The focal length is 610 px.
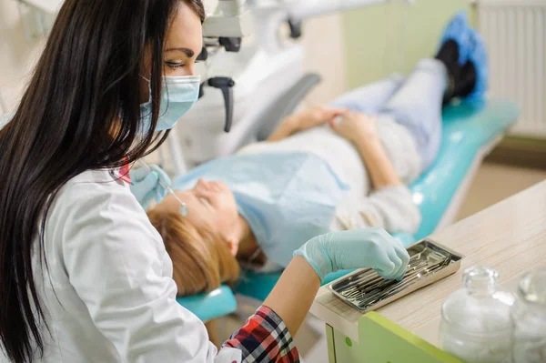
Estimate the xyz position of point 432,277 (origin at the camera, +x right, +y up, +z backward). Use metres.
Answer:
(0.26, -0.16, -0.99)

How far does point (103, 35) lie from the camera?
0.87 meters

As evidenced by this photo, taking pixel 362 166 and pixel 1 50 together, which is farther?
pixel 362 166

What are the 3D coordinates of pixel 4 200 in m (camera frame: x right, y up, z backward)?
(-0.41, -0.03, -0.92)

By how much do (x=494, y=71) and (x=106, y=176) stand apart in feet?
9.17

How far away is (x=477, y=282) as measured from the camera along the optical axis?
0.76m

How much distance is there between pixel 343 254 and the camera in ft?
3.37

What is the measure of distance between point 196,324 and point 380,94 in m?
1.88

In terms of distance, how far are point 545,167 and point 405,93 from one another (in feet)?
4.13

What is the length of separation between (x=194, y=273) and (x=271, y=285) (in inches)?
11.1

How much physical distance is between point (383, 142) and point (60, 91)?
4.89 ft

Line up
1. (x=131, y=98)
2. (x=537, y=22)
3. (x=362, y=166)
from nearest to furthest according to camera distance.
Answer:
1. (x=131, y=98)
2. (x=362, y=166)
3. (x=537, y=22)

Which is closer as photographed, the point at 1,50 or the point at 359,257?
the point at 359,257

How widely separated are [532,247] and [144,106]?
2.32 ft

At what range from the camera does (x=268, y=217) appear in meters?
1.78

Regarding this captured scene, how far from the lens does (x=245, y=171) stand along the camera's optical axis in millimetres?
1950

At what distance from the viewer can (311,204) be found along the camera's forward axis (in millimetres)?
1757

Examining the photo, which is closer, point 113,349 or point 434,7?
point 113,349

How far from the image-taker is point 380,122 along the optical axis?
2.31m

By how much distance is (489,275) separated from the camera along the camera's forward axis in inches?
29.9

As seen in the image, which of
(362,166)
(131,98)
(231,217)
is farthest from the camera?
(362,166)

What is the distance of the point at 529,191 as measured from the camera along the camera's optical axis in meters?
1.28

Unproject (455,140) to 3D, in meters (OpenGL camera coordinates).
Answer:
(0.71, 0.16, -2.38)
